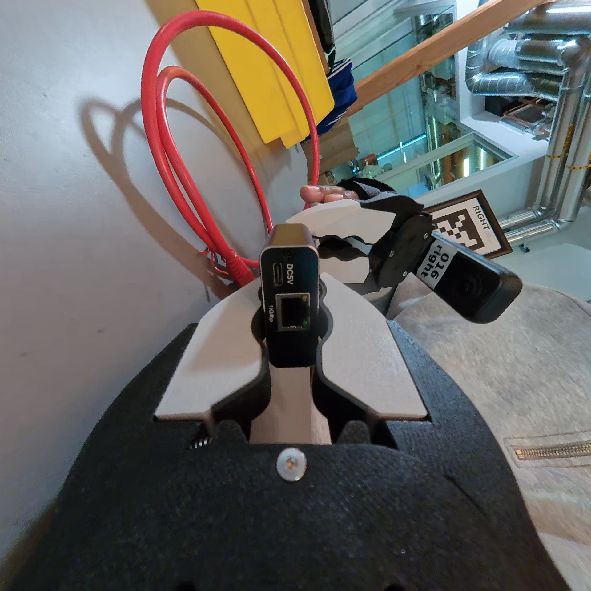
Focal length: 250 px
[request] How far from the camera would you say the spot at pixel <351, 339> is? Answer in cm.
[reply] The camera depth at the spot at pixel <351, 339> is 8.5cm.
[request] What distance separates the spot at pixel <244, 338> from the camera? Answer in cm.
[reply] The camera depth at the spot at pixel <244, 338> is 8.6cm.
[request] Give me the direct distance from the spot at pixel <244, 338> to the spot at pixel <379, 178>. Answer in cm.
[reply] The distance separating the spot at pixel <244, 338> and the spot at pixel <379, 178> is roughly 453.6cm.
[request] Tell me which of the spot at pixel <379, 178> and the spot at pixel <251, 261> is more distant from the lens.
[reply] Between the spot at pixel <379, 178> and the spot at pixel <251, 261>, the object deeper in the scene is the spot at pixel <379, 178>.
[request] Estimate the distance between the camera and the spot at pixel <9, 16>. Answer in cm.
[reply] The z-distance from the camera to the spot at pixel <9, 16> is 9.4cm.
